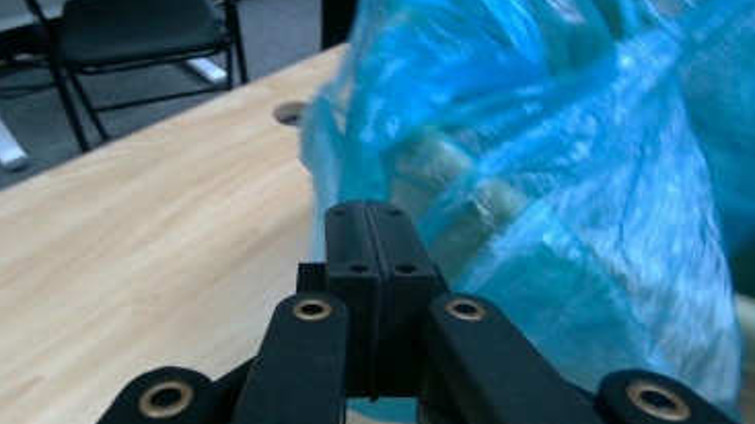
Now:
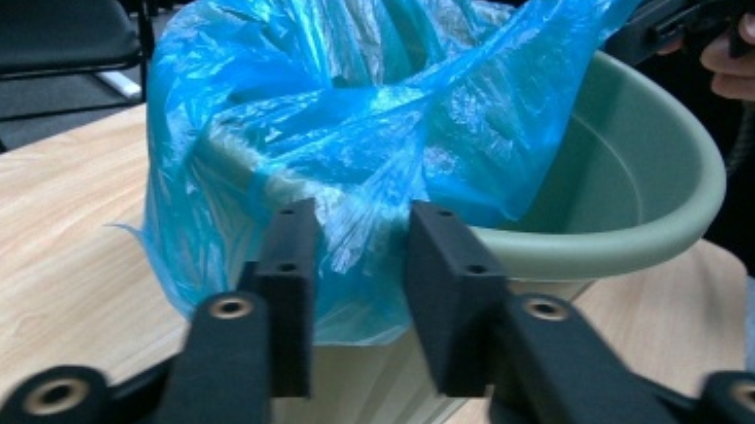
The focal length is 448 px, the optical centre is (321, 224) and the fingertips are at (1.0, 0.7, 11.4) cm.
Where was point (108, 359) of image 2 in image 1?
[214, 340]
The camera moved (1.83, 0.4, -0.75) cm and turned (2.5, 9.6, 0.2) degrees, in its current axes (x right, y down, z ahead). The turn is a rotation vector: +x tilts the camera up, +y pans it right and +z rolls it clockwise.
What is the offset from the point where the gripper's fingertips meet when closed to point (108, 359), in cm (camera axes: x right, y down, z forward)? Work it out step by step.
Same point in image 1: (214, 340)
Lens distortion: small, but the point shifts too little to triangulate reliably
Depth by eye: about 28.2 cm
Right of the camera = (x - centre x) * depth / focal length = (108 - 321) * 28.2 / 448 = -13.4 cm
Down from the camera = (y - centre y) * depth / focal length = (359 - 224) * 28.2 / 448 = 8.5 cm
Offset = (right, down, depth) - fingertips = (-13.4, 8.5, 28.2) - (1.0, 0.7, 11.4) = (-14.4, 7.8, 16.8) cm
Would closing now pinch that exact spot? no
